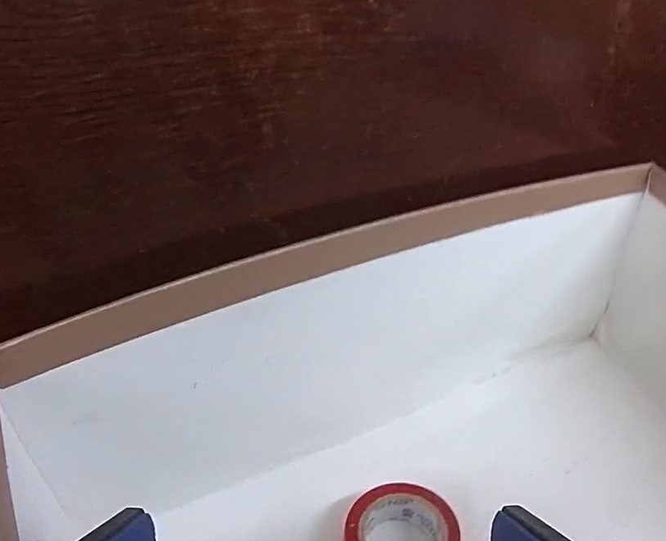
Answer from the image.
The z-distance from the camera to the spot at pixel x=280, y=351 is 22.4 cm.
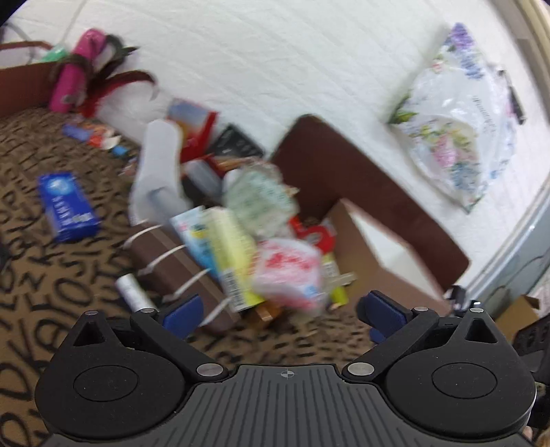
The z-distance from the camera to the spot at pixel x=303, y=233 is 50.3 cm.
